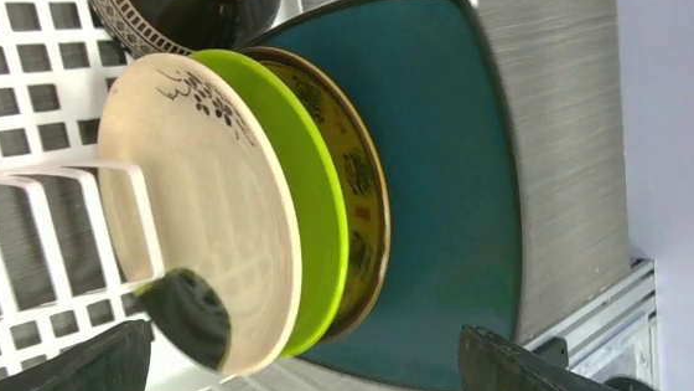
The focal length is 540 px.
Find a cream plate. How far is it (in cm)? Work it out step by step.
Position in the image: (181, 128)
Opposite edges: (156, 54), (255, 369)
Span in the image = √((255 − 156)² + (369 − 54)²) = 330 px
Actual span ≈ 14.5 cm
Depth = focal length × actual span ÷ span in the image = 540 × 14.5 ÷ 330 = 23.7 cm
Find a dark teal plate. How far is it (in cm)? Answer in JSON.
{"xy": [397, 44], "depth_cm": 21.8}
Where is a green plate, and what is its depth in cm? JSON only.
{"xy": [290, 128], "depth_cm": 21.2}
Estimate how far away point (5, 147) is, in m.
0.27
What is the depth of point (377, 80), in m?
0.23
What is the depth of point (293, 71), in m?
0.23
